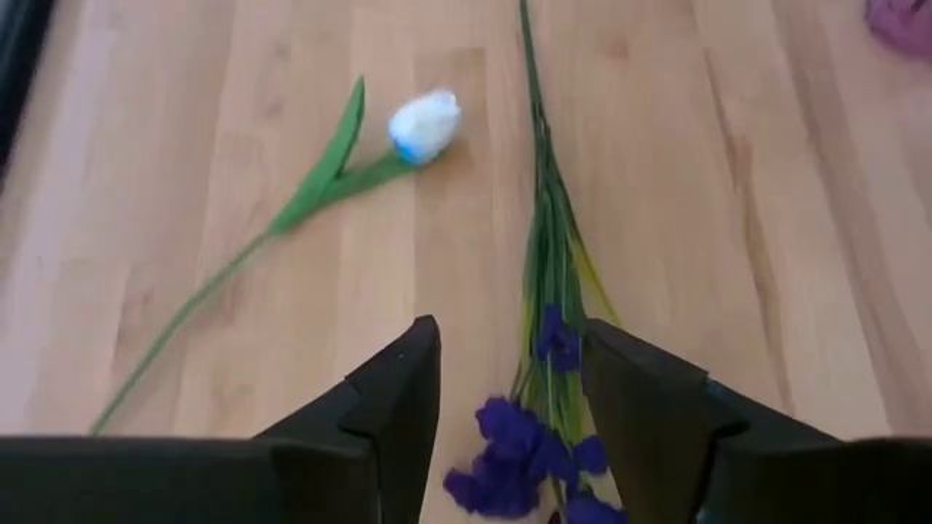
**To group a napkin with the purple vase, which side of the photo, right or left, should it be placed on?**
Right.

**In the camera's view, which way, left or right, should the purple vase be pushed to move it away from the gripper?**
Right.

